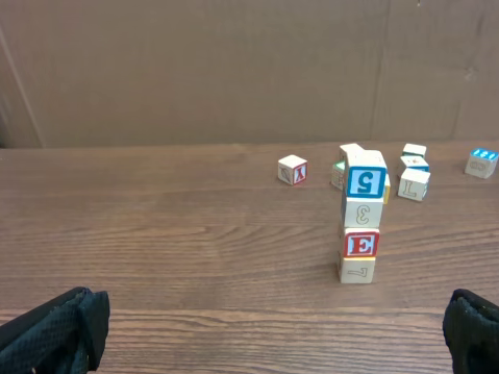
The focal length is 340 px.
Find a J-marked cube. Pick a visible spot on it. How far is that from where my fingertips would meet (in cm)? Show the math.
Where the fingertips would meet: at (260, 308), depth ~ 9.5 cm
J-marked cube: at (294, 170), depth ~ 46.9 cm
Ahead = object depth - fingertip depth = 46.9 - 9.5 = 37.4 cm
Right of the fingertips ~ 4.2 cm
Down from the fingertips ~ -5.9 cm
Straight-line distance = sqrt(ahead**2 + right**2 + down**2) = sqrt(37.4**2 + 4.2**2 + (-5.9)**2) = 38.1 cm
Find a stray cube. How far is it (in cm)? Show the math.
Position in the image: (483, 159)
Opposite edges: (477, 177), (486, 149)
Apparent span = sqrt((486 - 477)**2 + (177 - 149)**2) = 29 px
Real span ~ 4.1 cm
Depth = focal length * real span / apparent span = 340 * 4.1 / 29 = 48.1 cm
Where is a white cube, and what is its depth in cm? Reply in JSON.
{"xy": [414, 150], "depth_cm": 49.7}
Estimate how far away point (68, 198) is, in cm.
47.5
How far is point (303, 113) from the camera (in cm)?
60.3
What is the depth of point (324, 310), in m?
0.294
